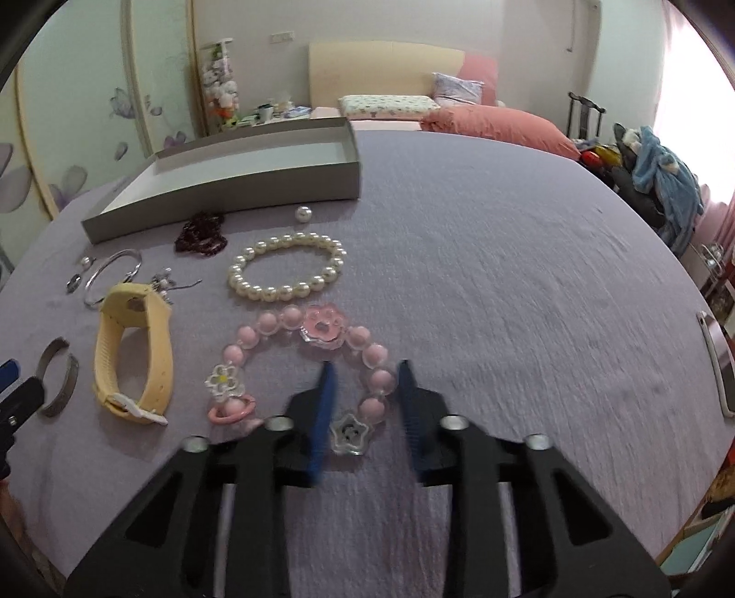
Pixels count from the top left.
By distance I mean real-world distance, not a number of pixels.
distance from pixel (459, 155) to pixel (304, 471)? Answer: Around 15.7 in
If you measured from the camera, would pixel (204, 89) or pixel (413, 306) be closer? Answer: Pixel (413, 306)
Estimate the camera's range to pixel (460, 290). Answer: Around 6.6 in
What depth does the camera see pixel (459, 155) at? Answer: Around 13.5 in
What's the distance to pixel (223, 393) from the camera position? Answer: Around 4.4 in
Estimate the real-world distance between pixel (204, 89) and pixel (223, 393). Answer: Around 91.2 in
